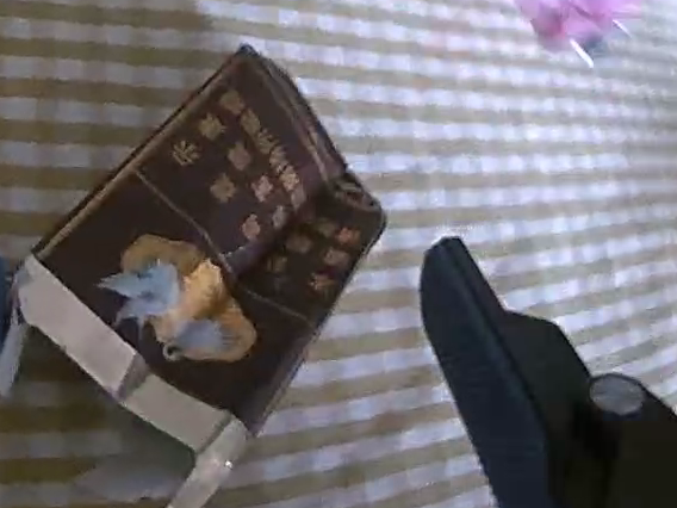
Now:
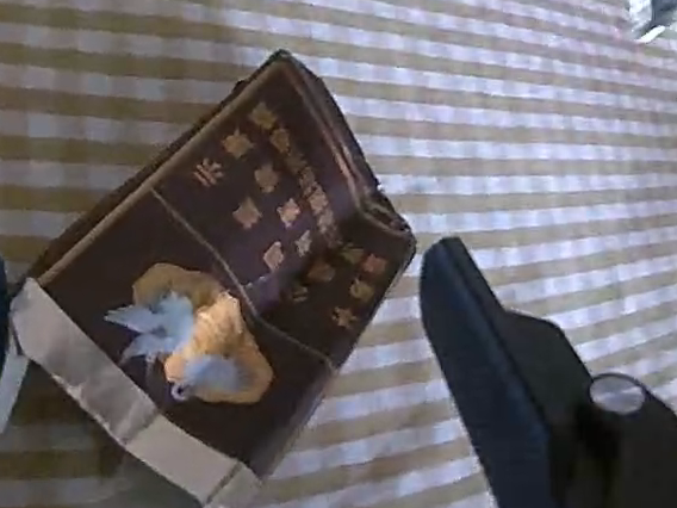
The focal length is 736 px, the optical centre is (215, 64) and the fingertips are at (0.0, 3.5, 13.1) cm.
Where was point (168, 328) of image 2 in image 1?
[156, 293]
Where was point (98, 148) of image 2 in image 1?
[120, 132]
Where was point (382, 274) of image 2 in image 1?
[355, 244]
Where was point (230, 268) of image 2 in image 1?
[211, 239]
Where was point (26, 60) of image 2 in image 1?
[56, 53]
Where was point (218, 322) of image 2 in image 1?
[203, 288]
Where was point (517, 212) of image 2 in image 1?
[510, 190]
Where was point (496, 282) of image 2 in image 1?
[491, 262]
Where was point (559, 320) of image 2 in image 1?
[552, 294]
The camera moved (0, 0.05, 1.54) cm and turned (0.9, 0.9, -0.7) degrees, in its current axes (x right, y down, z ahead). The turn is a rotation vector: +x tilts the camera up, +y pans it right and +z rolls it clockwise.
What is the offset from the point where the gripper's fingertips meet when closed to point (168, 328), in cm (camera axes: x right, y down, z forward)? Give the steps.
In image 1: (156, 293)
Lens distortion: too large to triangulate
Estimated depth: about 11.1 cm
Right of the camera: about -0.7 cm
Down from the camera: about 4.2 cm
Offset = (right, down, depth) - fingertips = (-0.7, 4.2, 11.1) - (0.0, 3.5, 13.1) = (-0.7, 0.7, -2.0) cm
Would closing now pinch that exact spot? yes
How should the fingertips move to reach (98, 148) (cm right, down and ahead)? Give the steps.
In image 1: (120, 132)
Lens distortion: too large to triangulate
Estimated depth: about 14.7 cm
Right of the camera = (x - centre x) * depth / focal length = (98 - 215) * 14.7 / 736 = -2.3 cm
Down from the camera = (y - centre y) * depth / focal length = (148 - 64) * 14.7 / 736 = 1.7 cm
Offset = (right, down, depth) - fingertips = (-2.3, 1.7, 14.7) - (0.0, 3.5, 13.1) = (-2.3, -1.8, 1.6) cm
Would closing now pinch that exact spot? no
